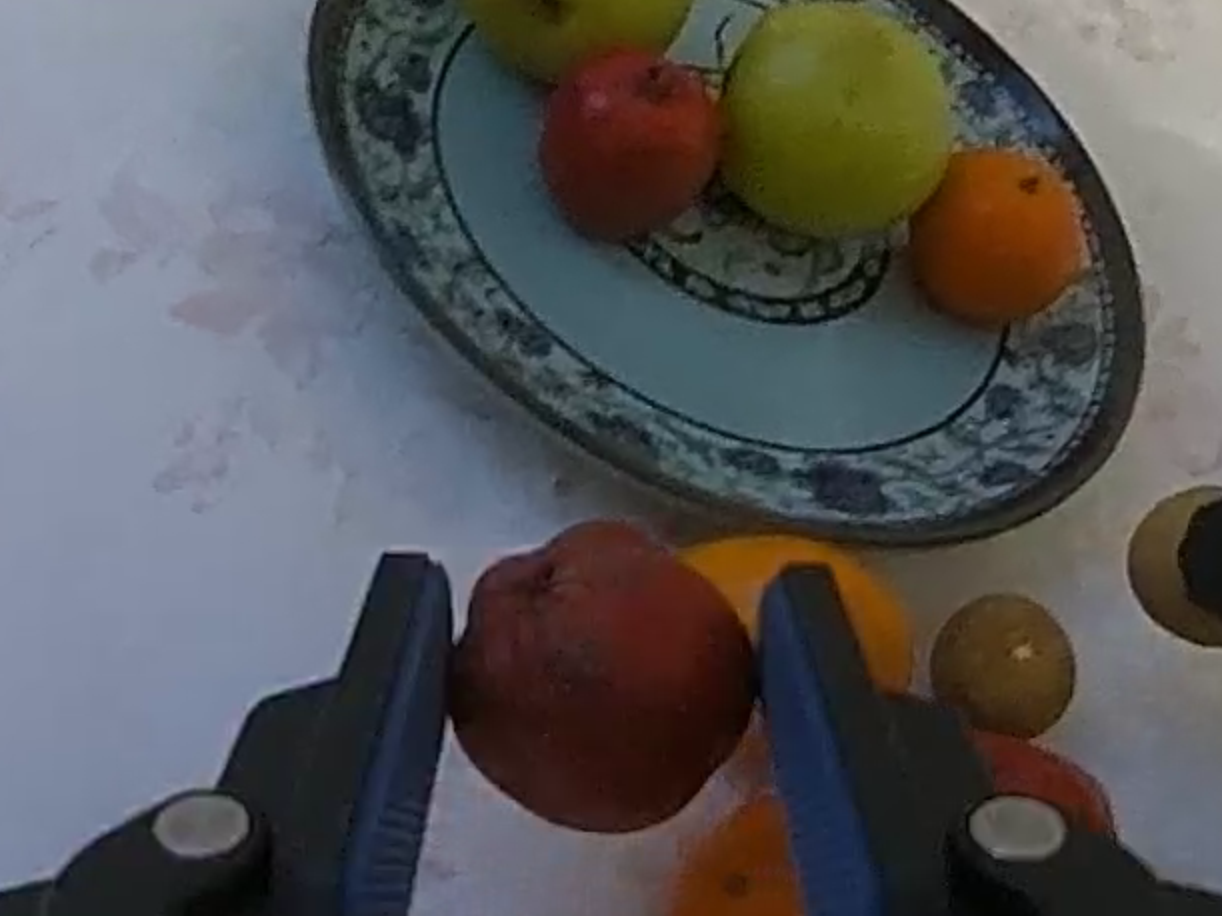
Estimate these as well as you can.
Is the small red apple at (627,145) too wide to go between the gripper's fingers at their full opening of 2 centimetres? Yes or no? Yes
On screen, relative to the dark red apple at (601,675), is the small red apple at (627,145) up or down? Up
answer left or right: which way must the orange at (995,231) move to be horizontally centred in the image? Left
If the dark red apple at (601,675) is the reference, is the orange at (995,231) farther from the camera or closer? Farther
Is the dark red apple at (601,675) too wide to be grasped by fingers that can open only to 6.7 centimetres? Yes or no? No
